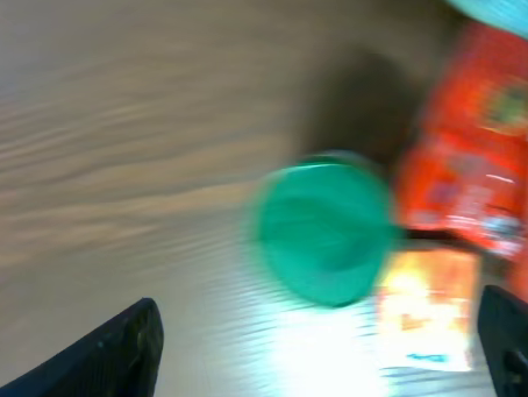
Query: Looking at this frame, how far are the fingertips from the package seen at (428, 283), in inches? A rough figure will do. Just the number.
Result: 5
